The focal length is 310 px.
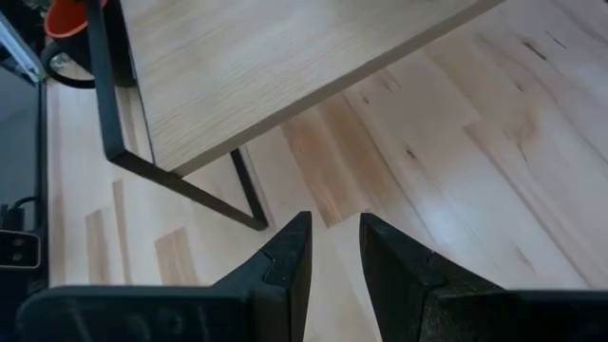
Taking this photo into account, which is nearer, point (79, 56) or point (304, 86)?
point (304, 86)

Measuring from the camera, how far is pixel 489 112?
0.949 ft

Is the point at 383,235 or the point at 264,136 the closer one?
the point at 383,235

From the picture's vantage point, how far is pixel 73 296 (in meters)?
0.04

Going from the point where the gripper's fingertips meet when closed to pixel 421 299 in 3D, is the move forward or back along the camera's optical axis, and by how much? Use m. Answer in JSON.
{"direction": "back", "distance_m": 0.049}

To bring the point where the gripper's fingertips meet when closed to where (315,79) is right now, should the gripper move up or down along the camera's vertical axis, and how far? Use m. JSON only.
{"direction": "up", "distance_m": 0.074}

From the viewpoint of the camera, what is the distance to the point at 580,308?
0.115ft

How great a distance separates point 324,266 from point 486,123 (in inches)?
7.85

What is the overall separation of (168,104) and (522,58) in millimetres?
325

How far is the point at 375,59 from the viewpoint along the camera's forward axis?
18.2 centimetres

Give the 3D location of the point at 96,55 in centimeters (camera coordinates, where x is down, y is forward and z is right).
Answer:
(-7.0, 18.7, -12.5)

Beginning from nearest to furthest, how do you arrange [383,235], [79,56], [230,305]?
1. [230,305]
2. [383,235]
3. [79,56]

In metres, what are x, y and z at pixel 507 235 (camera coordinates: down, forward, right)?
(0.052, 0.252, 0.167)

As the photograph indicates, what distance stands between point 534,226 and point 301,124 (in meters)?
0.23

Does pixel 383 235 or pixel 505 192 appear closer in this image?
pixel 383 235

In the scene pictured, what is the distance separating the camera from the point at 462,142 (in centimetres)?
28.6

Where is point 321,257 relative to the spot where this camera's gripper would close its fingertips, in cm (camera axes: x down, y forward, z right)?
(6.0, 17.4, 0.6)

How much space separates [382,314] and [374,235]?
0.02m

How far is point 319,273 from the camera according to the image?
0.28 meters

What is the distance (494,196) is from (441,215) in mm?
47

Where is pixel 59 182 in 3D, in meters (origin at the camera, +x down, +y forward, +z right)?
(0.015, 0.397, -0.315)

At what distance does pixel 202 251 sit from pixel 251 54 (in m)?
0.20

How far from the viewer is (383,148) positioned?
0.997 feet

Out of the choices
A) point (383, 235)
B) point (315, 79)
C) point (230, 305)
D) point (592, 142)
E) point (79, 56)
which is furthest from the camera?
point (79, 56)

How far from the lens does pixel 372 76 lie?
1.090ft

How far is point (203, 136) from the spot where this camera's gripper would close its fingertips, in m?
0.12

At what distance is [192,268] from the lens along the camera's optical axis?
0.31 meters
